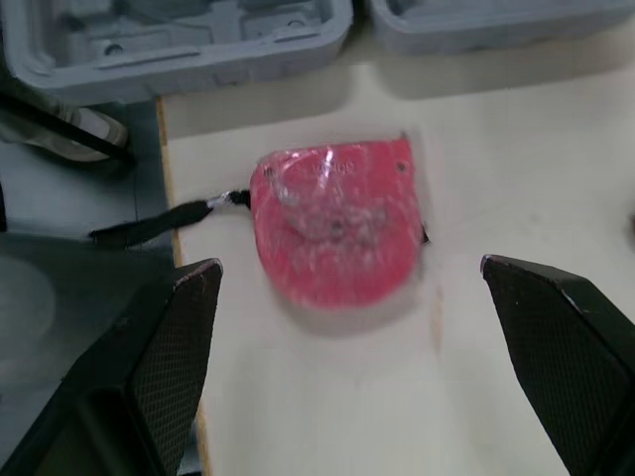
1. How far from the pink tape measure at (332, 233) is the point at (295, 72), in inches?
~2.5 inches.
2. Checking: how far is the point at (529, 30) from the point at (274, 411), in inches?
~6.6 inches.
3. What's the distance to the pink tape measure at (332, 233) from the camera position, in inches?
~5.2 inches.
